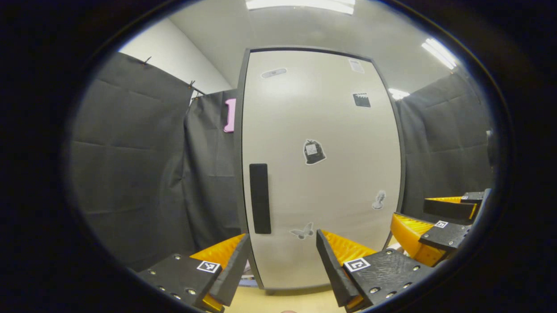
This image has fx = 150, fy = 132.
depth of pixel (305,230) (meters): 0.251
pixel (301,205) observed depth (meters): 0.255
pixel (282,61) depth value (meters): 0.287
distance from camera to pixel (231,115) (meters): 1.042
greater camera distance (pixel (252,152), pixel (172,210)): pixel (172,210)
